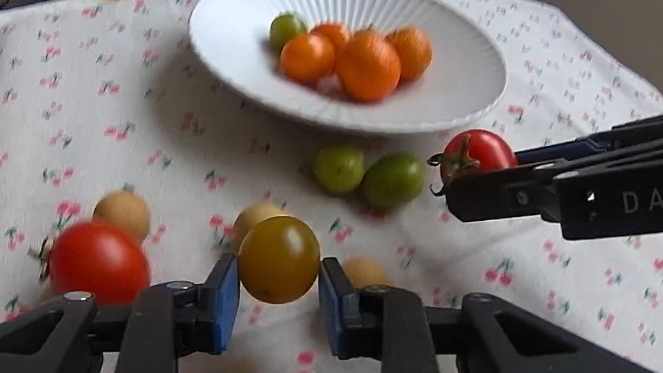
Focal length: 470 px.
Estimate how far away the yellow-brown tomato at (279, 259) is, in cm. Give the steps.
Real size ~ 2.9 cm
Opposite edges: (275, 216), (284, 303)
Apparent size = sqrt((284 - 275)**2 + (303 - 216)**2) = 87 px
Depth = focal length * real size / apparent size = 470 * 2.9 / 87 = 15.7 cm
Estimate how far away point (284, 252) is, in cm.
14.5
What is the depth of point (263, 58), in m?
0.299
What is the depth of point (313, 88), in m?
0.295
